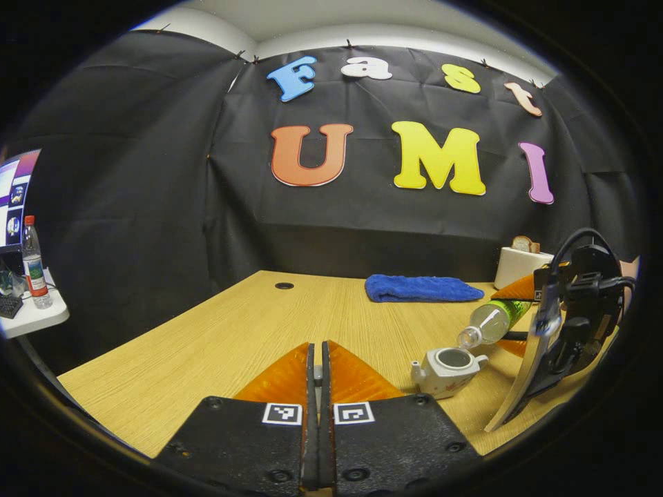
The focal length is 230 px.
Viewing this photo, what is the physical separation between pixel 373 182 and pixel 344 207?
0.138m

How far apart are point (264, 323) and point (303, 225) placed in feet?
1.460

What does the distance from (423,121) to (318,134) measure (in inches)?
15.93

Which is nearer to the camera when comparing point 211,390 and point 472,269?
point 211,390

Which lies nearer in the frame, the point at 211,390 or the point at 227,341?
the point at 211,390

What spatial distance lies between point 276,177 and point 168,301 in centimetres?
64.9

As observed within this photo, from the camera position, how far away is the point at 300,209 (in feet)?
2.442

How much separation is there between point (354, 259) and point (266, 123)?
2.328ft

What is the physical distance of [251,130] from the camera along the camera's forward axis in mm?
723

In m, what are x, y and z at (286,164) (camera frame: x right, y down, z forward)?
(-0.162, -0.352, 0.747)

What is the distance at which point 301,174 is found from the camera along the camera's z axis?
742 mm

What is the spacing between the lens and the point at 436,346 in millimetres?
306

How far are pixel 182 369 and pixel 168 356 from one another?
1.60 inches

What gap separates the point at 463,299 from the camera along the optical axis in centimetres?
50.6

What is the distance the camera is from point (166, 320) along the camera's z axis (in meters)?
0.589

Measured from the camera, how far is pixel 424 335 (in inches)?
13.71

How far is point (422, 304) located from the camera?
1.676ft

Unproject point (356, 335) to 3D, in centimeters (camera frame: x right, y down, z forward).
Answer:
(4.6, 17.2, 35.6)

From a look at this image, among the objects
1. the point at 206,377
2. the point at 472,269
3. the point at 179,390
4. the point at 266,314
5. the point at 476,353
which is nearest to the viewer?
the point at 179,390

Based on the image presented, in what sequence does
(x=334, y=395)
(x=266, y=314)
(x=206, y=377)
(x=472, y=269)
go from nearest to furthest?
(x=334, y=395), (x=206, y=377), (x=266, y=314), (x=472, y=269)

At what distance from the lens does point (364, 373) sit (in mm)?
101

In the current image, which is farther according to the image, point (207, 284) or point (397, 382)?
point (207, 284)

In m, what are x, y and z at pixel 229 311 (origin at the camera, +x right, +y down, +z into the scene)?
(-0.208, 0.147, 0.401)
